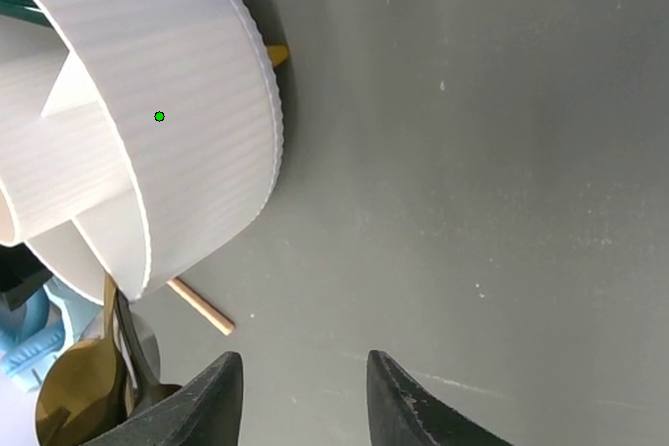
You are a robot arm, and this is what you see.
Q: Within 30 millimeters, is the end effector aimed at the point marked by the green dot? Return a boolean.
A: false
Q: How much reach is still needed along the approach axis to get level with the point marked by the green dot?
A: 70 millimeters along the approach axis.
